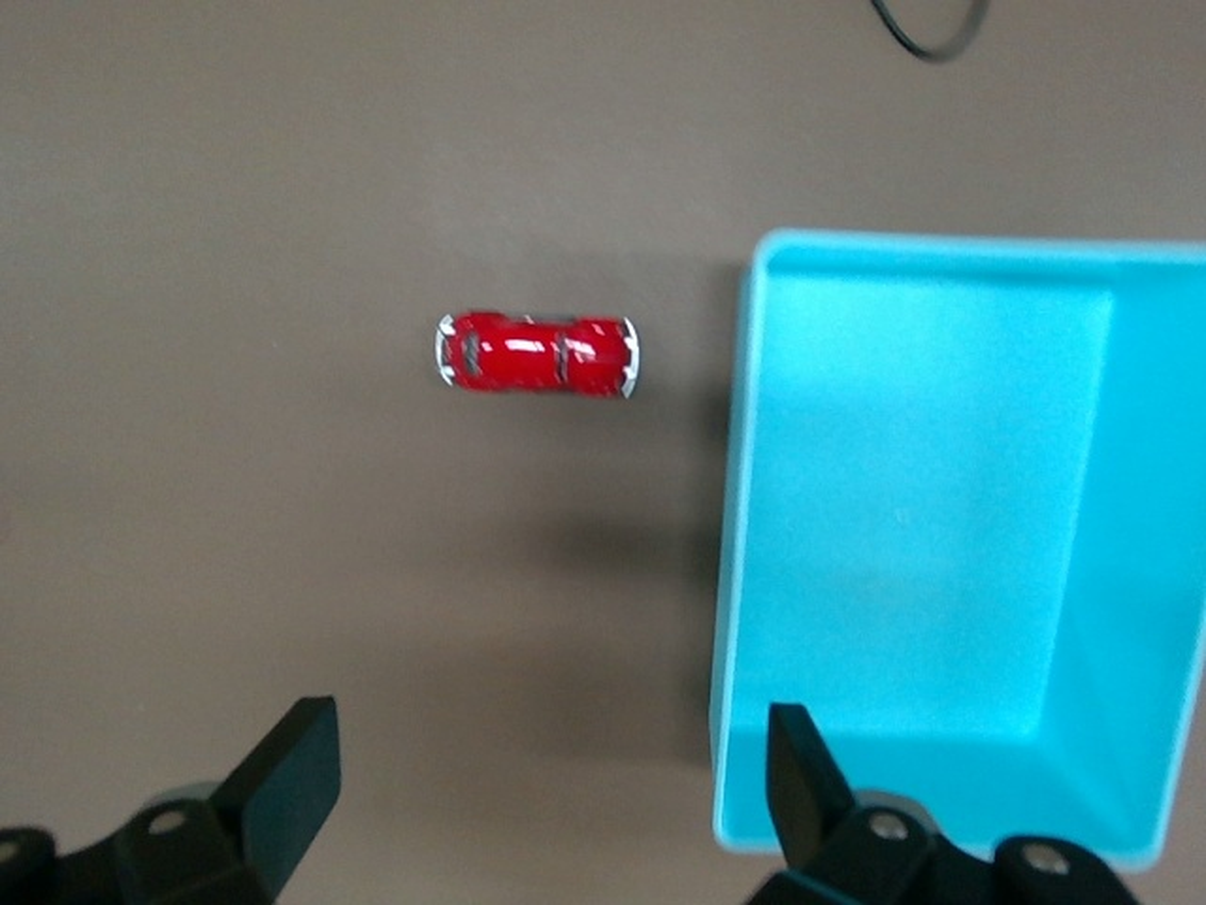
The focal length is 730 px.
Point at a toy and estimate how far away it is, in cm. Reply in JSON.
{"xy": [537, 355], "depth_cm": 39.7}
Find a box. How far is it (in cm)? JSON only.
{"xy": [943, 545], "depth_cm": 45.9}
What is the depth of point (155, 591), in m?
0.47
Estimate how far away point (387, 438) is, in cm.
44.8
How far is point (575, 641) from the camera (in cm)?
47.4
